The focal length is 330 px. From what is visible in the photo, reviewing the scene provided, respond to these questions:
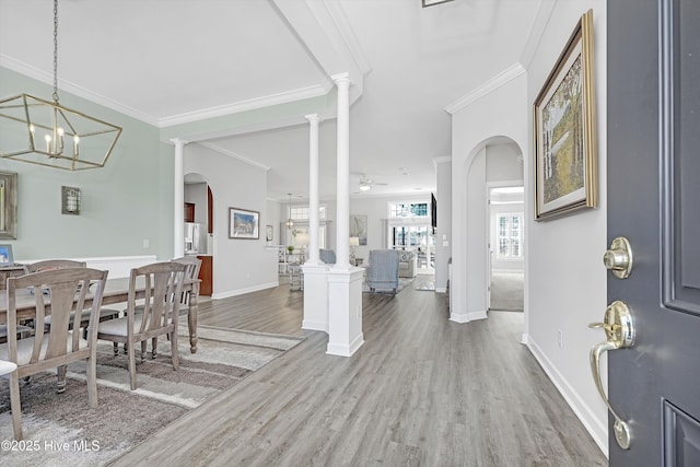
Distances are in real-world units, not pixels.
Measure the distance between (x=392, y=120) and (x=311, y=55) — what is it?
6.48ft

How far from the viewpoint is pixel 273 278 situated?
7.84 metres

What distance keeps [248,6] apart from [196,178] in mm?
4807

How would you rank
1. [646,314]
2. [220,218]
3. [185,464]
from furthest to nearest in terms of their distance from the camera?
[220,218] > [185,464] > [646,314]

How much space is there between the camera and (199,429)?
1.86 metres

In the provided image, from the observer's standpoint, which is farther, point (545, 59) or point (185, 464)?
point (545, 59)

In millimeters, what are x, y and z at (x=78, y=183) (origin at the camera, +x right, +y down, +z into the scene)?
(-3314, -613, 3977)

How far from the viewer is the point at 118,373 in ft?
8.59

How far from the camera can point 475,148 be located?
4055 millimetres

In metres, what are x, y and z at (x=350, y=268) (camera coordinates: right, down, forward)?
(0.01, 0.35, 3.22)

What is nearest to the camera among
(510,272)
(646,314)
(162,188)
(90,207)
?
(646,314)

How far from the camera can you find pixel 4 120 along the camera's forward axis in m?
3.36

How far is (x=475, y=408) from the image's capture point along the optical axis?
209 centimetres

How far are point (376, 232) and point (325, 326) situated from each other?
8.40m

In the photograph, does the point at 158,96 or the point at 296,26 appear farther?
the point at 158,96

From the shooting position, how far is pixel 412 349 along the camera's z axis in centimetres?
324

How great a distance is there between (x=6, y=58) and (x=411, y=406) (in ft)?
16.4

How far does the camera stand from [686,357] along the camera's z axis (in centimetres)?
46

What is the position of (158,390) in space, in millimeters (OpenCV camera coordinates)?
(-1363, 1119, 2316)

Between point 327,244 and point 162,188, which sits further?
point 327,244

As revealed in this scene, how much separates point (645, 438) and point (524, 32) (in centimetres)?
326

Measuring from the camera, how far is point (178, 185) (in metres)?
5.09

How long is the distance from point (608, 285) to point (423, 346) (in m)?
2.86
